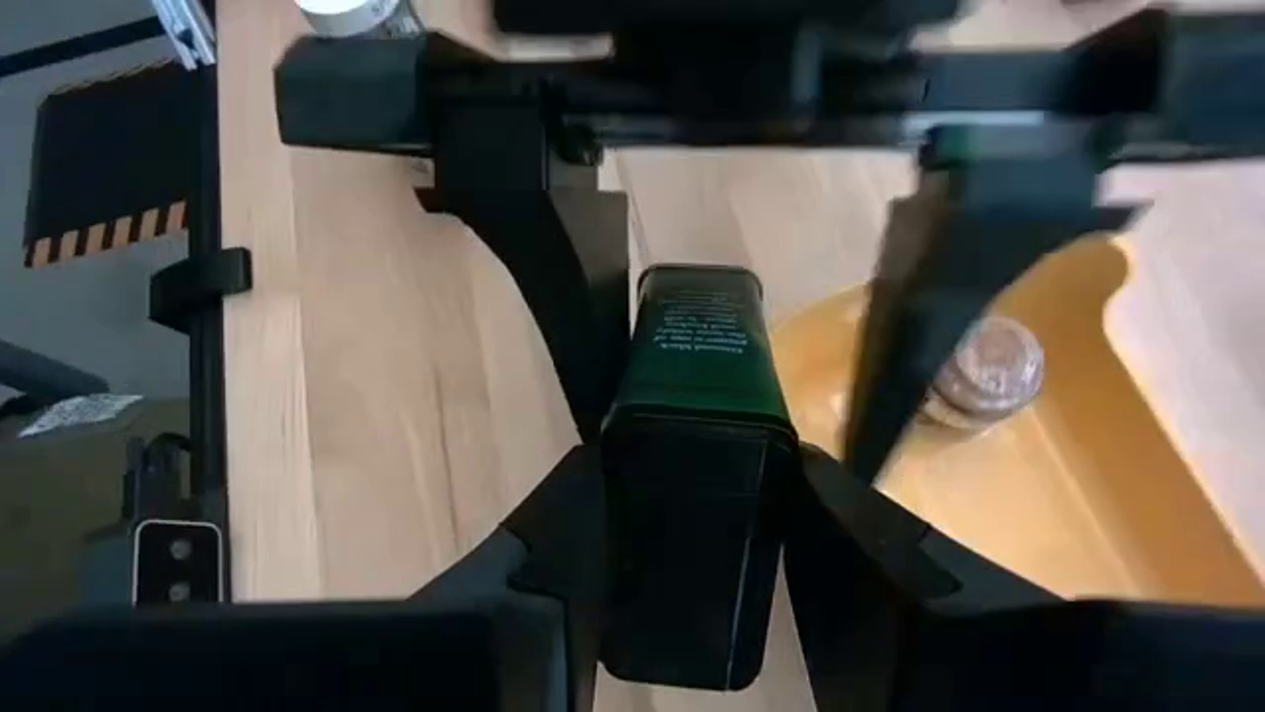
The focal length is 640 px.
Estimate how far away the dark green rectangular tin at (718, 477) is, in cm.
9.6
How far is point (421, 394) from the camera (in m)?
0.32
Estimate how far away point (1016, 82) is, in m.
0.12
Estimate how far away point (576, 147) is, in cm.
13.2
